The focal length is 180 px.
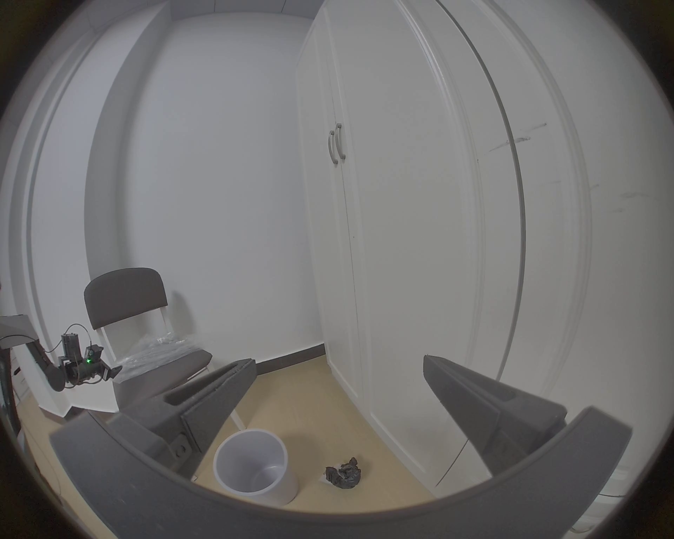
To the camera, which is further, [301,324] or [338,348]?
[301,324]

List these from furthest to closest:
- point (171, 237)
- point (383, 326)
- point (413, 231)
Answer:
1. point (171, 237)
2. point (383, 326)
3. point (413, 231)

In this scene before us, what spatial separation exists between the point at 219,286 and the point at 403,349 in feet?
3.076

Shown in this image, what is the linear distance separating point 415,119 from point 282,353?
124.0 centimetres

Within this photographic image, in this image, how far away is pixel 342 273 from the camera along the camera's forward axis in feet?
1.924

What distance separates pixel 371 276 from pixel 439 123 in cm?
34.1

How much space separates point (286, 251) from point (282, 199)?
0.971 feet

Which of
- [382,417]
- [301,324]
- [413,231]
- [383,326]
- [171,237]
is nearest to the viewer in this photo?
[413,231]

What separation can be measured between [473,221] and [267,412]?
107.6 cm

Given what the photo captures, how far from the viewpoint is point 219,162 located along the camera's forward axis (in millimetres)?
773

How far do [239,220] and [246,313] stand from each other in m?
0.516

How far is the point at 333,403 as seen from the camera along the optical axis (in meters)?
0.784

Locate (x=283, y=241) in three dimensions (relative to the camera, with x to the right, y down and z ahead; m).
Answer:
(-0.305, -0.165, 0.995)

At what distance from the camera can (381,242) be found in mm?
381

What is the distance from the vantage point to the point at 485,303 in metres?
0.195

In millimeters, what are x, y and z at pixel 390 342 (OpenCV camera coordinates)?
(129, 173, 409)

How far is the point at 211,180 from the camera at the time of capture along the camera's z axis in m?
0.775

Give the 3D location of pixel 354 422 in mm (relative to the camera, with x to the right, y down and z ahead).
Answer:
(77, 677, 660)

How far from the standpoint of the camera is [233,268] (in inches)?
35.33

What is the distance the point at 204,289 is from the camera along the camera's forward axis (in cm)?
84.1

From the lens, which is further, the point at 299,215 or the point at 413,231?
the point at 299,215

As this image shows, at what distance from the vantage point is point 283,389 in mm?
894
